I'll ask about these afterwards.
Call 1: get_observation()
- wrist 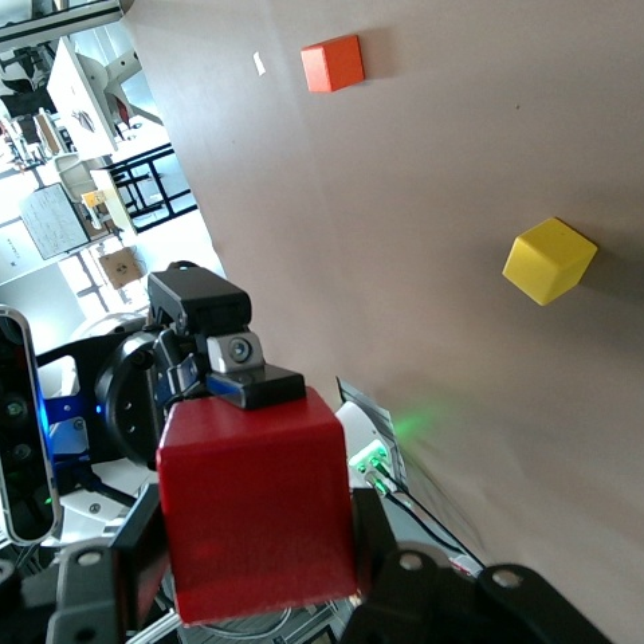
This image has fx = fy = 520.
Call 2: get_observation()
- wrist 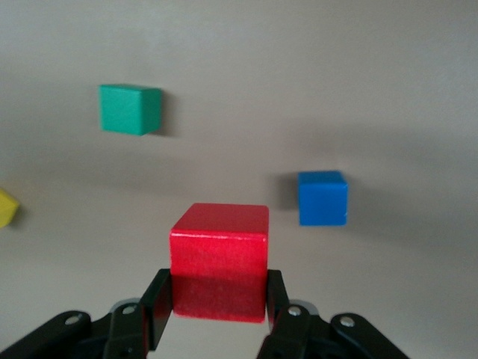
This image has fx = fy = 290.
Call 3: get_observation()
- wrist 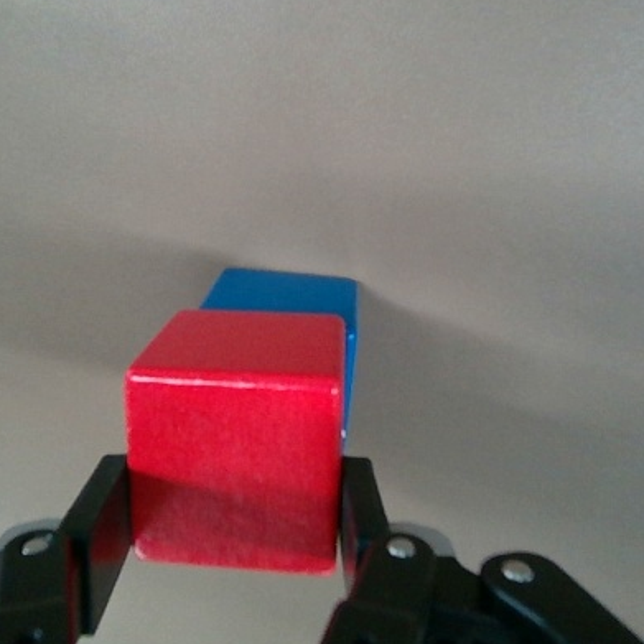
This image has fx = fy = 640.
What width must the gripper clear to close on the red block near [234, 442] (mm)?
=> 49 mm
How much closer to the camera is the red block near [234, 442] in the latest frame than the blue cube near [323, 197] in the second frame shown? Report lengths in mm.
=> 162 mm
